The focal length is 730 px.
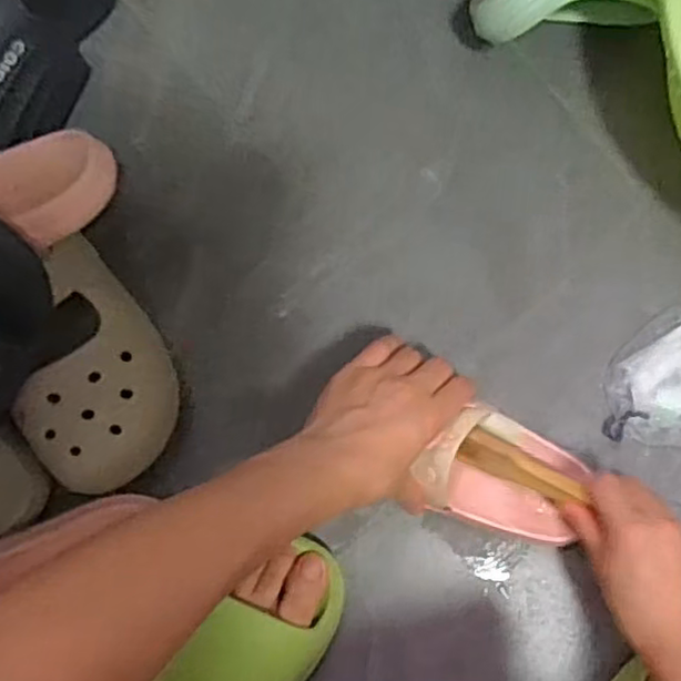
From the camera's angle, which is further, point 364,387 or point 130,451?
point 130,451

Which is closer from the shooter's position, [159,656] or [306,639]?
[159,656]

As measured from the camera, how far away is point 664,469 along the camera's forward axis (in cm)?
55.8

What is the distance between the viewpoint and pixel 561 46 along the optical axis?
601mm

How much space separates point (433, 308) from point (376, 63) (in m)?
0.202

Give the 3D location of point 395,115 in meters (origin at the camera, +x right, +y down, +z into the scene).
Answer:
(0.049, -0.178, 0.619)

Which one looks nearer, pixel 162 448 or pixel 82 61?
pixel 162 448

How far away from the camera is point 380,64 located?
0.625m

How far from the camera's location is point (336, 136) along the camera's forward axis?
2.031 feet

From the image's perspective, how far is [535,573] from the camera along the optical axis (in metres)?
0.551

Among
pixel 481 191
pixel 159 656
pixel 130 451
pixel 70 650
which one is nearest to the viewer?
pixel 70 650

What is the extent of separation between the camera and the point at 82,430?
53.3 centimetres

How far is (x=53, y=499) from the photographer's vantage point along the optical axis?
22.29 inches

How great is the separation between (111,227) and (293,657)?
1.133 feet

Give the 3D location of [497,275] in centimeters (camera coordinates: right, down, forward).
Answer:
(12.9, -5.2, 59.2)

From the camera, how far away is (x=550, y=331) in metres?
0.583

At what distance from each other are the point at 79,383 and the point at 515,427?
0.976 feet

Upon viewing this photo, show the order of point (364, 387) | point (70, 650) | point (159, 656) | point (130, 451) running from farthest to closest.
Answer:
point (130, 451)
point (364, 387)
point (159, 656)
point (70, 650)

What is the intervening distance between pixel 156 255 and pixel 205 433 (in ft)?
0.461

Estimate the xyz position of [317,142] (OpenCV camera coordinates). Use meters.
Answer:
(-0.011, -0.152, 0.618)

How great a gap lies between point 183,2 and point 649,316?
1.426 feet

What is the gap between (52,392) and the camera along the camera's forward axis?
1.750ft

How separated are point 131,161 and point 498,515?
38.3cm
